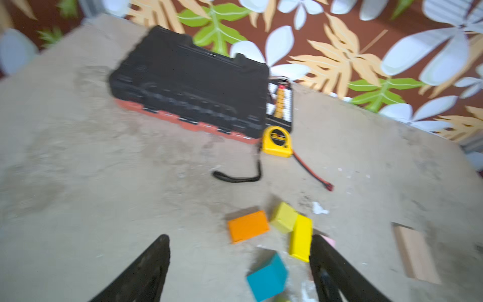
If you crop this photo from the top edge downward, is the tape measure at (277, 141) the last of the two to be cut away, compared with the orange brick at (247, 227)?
No
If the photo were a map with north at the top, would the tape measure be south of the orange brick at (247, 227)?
No
